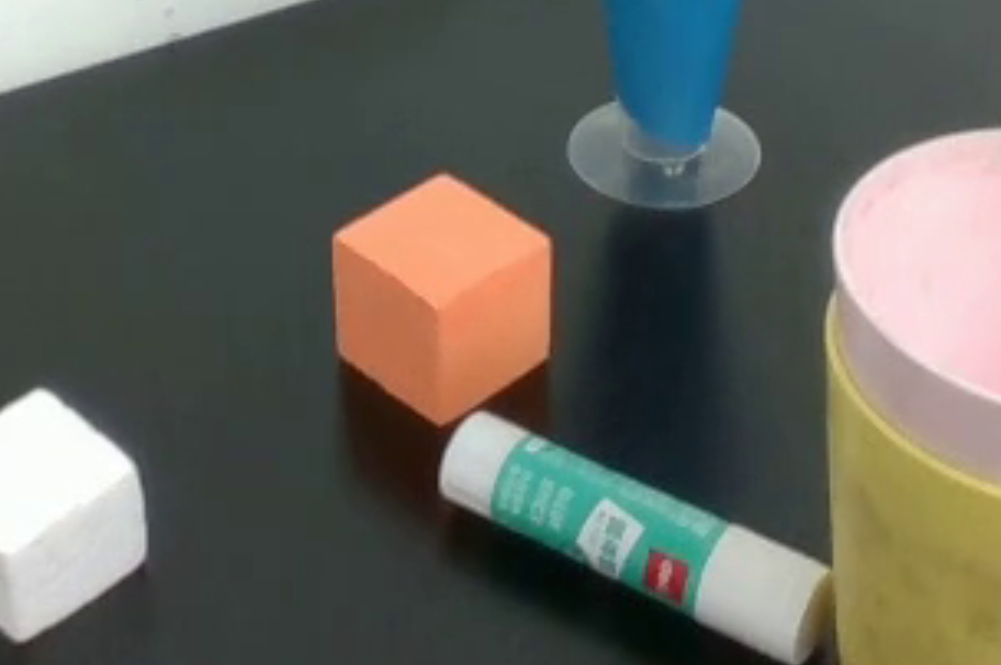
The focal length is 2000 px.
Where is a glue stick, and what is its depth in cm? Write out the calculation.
Location: (706, 567)
Opposite edges: (447, 446), (829, 625)
Span in the image = sqrt((829 - 447)^2 + (625 - 446)^2) = 422 px
Real span ≈ 8.6 cm
Distance = focal length * real span / span in the image = 2000 * 8.6 / 422 = 40.8 cm
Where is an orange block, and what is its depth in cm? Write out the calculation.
Location: (442, 274)
Opposite edges: (385, 204), (503, 387)
Span in the image = sqrt((503 - 385)^2 + (387 - 204)^2) = 218 px
Real span ≈ 5.1 cm
Distance = focal length * real span / span in the image = 2000 * 5.1 / 218 = 46.8 cm
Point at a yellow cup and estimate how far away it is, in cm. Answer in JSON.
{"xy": [940, 551], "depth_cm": 32.7}
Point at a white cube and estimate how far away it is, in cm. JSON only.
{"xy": [31, 505], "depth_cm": 40.6}
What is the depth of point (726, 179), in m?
0.546
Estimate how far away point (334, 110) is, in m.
0.588
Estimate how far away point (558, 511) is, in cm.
40.9
